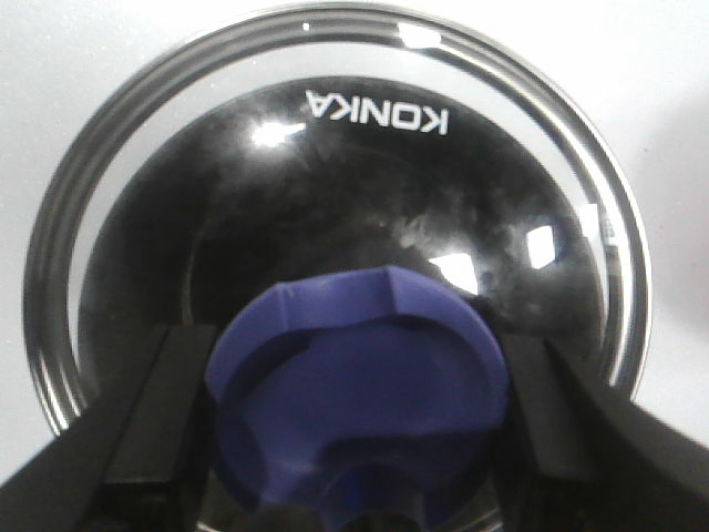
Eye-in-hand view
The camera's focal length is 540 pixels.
Find the distance between the surface at (463, 63) and the camera. Round it. Don't use digits.
Answer:
nineteen centimetres
i need the depth for the surface at (180, 78)
Round it. Don't use digits.
Answer:
seventeen centimetres
Find the real distance, not the image one, between the surface at (180, 78) and the surface at (602, 418). Round it. Don't use digits.
Answer:
fifteen centimetres
Which of the surface at (32, 450) or the surface at (140, 156) is the shorter distance from the camera?
Answer:
the surface at (140, 156)
depth check: the surface at (602, 418) beyond the surface at (331, 221)? (Y/N)
Answer:
N
Find the distance between the surface at (78, 261) and the camera. Round it. Don't use digits.
Answer:
seventeen centimetres
